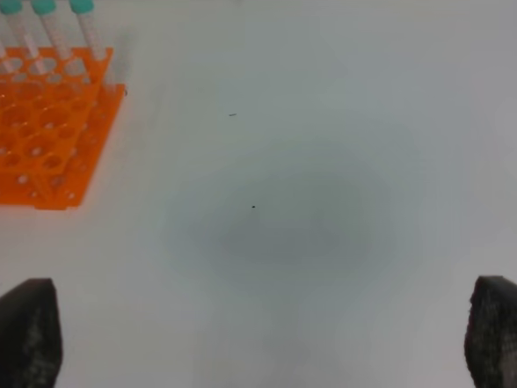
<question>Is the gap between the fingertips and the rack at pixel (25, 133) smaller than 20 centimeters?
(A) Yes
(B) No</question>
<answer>B</answer>
